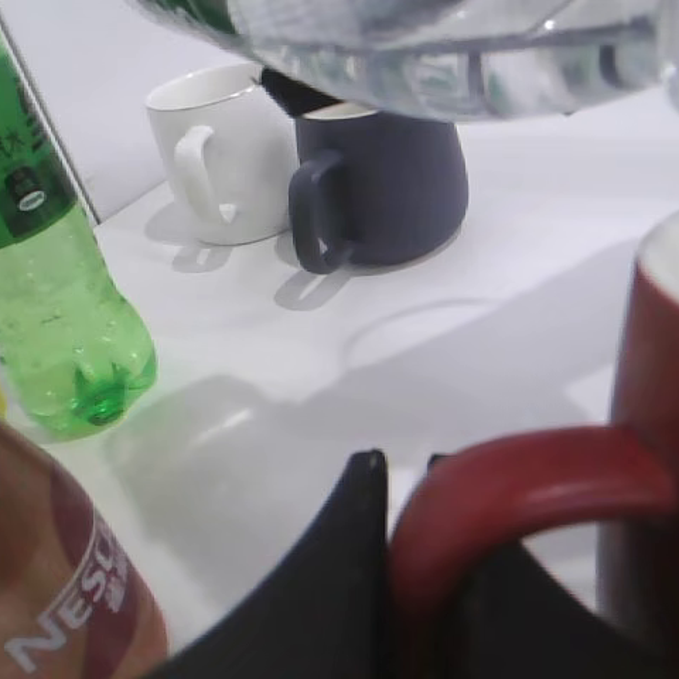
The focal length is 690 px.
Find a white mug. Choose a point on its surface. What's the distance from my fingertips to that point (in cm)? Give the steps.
Where the fingertips would meet: at (402, 498), depth ≈ 12.0 cm
White mug: at (224, 135), depth ≈ 37.9 cm
Forward = object depth - fingertip depth = 37.9 - 12.0 = 25.9 cm
Right of the fingertips ≈ -9.2 cm
Down from the fingertips ≈ -13.0 cm
Distance = √(forward² + right² + down²) = √(25.9² + (-9.2)² + (-13.0)²) = 30.4 cm
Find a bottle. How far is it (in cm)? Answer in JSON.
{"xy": [19, 258], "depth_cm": 25.6}
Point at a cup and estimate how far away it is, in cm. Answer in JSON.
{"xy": [378, 194], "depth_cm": 34.1}
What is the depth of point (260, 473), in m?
0.26
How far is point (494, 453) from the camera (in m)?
0.08
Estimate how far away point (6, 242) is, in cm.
25.1
